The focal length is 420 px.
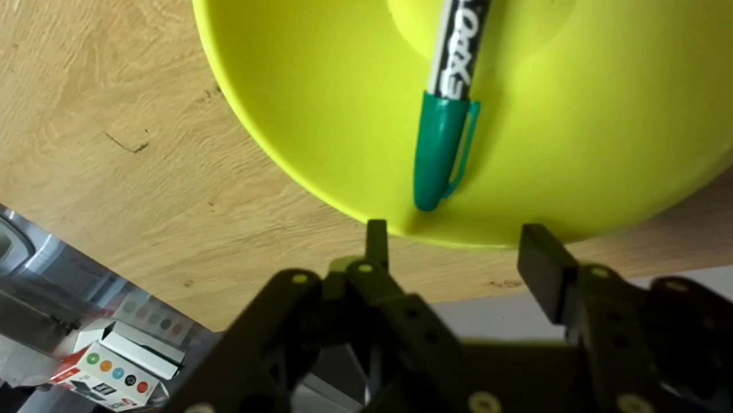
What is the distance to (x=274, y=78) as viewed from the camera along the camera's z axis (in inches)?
6.45

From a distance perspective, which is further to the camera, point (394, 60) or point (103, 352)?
point (103, 352)

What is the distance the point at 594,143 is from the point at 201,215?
13.20 inches

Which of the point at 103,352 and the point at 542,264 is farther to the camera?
the point at 103,352

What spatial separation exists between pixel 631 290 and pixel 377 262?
2.83 inches

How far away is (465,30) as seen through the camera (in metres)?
0.155

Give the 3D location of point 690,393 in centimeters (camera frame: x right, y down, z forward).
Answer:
(8.3, 4.8, 10.8)

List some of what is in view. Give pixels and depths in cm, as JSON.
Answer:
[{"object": "slim marker", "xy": [449, 109], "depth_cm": 16.8}]

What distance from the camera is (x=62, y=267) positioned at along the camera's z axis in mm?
627

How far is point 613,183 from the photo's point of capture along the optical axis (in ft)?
0.507

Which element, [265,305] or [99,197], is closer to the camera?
[265,305]

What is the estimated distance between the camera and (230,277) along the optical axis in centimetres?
47.8

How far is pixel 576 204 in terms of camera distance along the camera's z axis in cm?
16.4

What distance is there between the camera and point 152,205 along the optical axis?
1.307ft

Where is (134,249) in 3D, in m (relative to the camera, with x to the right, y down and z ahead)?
(-0.273, 0.049, 0.489)

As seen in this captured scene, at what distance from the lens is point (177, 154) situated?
1.073ft

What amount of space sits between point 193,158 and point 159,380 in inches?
29.70

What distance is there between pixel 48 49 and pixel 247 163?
0.467ft
